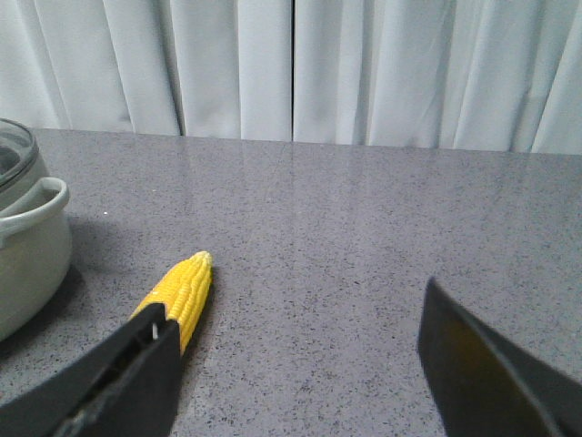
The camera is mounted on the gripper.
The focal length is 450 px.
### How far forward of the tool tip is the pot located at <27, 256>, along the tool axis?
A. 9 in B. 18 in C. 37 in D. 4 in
A. 9 in

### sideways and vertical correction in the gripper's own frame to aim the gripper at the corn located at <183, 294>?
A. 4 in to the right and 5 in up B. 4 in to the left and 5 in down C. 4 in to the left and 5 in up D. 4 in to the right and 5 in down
B. 4 in to the left and 5 in down

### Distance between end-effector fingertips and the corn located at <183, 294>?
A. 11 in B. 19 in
A. 11 in

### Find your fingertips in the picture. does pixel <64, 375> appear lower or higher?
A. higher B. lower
B. lower

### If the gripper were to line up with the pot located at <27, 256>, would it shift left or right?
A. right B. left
B. left

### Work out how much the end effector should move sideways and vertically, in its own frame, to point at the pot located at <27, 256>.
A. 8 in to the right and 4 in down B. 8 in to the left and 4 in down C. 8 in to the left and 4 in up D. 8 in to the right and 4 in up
B. 8 in to the left and 4 in down

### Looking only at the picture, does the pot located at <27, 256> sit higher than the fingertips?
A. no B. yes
B. yes

